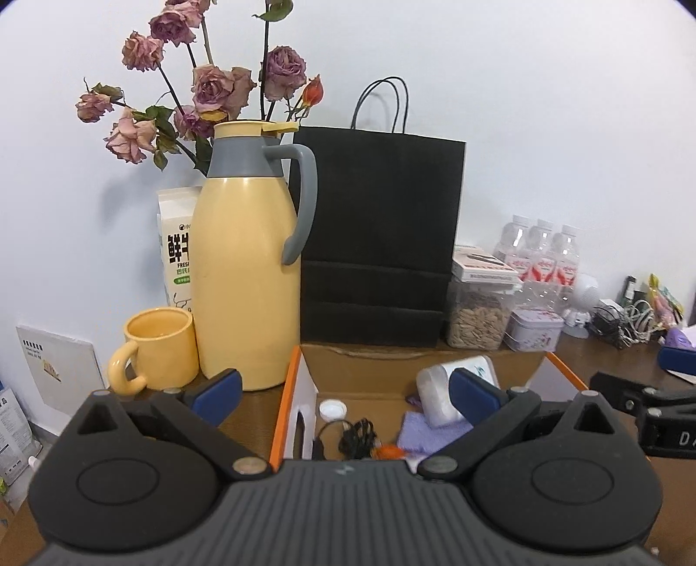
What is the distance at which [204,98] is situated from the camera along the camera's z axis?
0.304 m

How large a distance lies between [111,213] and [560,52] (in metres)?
1.019

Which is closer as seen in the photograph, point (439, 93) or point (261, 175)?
point (261, 175)

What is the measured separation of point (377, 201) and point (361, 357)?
0.733 feet

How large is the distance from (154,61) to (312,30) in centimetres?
28.4

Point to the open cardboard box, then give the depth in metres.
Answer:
(415, 367), 0.366 metres

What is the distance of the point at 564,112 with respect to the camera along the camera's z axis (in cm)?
48.0

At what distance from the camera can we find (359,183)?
1.464 feet

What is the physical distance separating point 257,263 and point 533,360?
0.362 metres

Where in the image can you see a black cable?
(355, 438)

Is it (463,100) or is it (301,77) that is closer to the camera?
(301,77)

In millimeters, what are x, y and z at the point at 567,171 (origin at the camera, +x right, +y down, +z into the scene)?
(457, -246, 523)

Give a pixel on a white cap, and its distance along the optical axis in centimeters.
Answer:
(333, 409), 34.0 centimeters

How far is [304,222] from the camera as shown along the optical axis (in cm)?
31.2

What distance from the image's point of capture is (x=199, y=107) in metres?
0.308

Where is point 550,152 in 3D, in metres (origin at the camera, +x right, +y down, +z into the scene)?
(0.409, -0.277, 0.512)

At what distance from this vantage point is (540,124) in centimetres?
49.4

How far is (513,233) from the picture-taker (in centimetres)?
55.0

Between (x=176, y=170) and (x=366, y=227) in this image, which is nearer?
(x=366, y=227)

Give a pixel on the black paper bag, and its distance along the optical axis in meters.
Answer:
(379, 235), 0.466 meters

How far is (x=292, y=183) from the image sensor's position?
0.445 m
